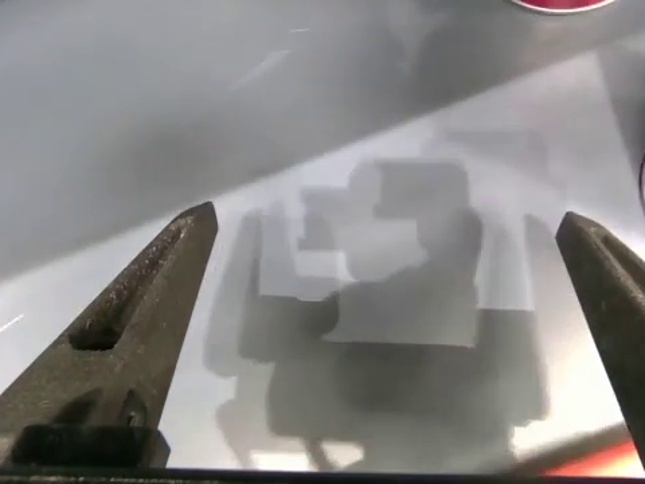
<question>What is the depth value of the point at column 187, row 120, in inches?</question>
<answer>It's roughly 8.8 inches from the lens.</answer>
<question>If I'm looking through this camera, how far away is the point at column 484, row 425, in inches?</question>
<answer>Depth: 6.1 inches.</answer>
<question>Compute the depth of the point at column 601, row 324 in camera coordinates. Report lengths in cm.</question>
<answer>9.9 centimeters or so.</answer>
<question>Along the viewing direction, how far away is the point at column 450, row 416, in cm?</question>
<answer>Somewhere near 15.5 centimeters.</answer>
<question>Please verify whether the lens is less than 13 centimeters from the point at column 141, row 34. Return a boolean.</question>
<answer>False</answer>
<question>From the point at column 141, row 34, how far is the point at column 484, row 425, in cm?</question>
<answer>About 25.6 centimeters apart.</answer>
